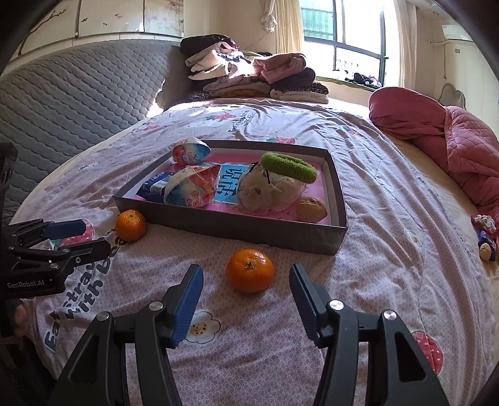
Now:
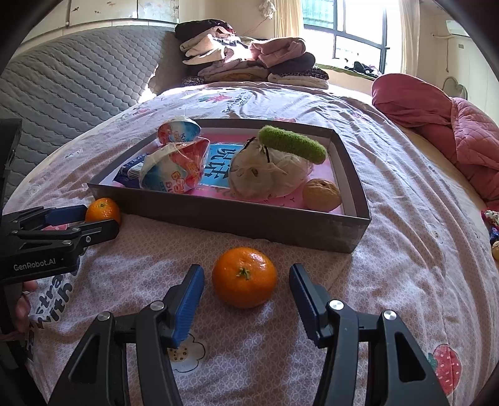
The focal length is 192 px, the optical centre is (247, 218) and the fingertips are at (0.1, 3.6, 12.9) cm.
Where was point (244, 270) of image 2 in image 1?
[250, 263]
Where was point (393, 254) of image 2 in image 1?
[371, 256]
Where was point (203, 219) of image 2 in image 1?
[217, 228]
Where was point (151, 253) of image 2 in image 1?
[176, 254]
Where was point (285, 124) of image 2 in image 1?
[284, 146]
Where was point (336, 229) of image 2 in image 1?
[321, 236]
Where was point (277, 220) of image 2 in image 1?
[274, 229]
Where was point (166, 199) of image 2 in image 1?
[185, 212]
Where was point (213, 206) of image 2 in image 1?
[225, 219]
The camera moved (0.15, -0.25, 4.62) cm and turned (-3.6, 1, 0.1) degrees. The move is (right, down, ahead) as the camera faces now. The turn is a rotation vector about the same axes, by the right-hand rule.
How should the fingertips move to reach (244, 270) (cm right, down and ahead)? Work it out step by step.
Match in image 1: (250, 263)
Lens distortion: small
With the camera's turn undone = (250, 263) rotated by (3.6, -1, -0.1) degrees = (247, 250)
Disparity in y = 250 − 270 = -20 px
Pixels from centre = 250 − 218 = 32 px
Depth = (focal length × move down − pixels from centre × move ahead) / disparity = (192 × (-0.25) − 32 × 4.62) / (-20) = (-48 − 147.84) / (-20) = -195.84 / (-20) = 9.8 cm
Right of the camera = (x − centre x) × depth / focal length = (244 − 247) × 9.8 / 192 = -0.2 cm
Down from the camera = (y − centre y) × depth / focal length = (270 − 218) × 9.8 / 192 = 2.7 cm
From the fingertips = (right, down, depth) − fingertips = (-0.2, 2.7, 9.8) − (0.1, 3.6, 12.9) = (-0.3, -0.9, -3.1) cm
Between the fingers? maybe
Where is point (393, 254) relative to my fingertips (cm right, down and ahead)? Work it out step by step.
Match in image 1: (371, 256)
Lens distortion: too large to triangulate
Depth by eye ≈ 13.3 cm
Right of the camera ≈ 13.0 cm
Down from the camera ≈ 3.2 cm
From the fingertips = (right, down, depth) − fingertips = (13.0, 3.2, 13.3) − (0.1, 3.6, 12.9) = (12.9, -0.4, 0.4) cm
Between the fingers? no
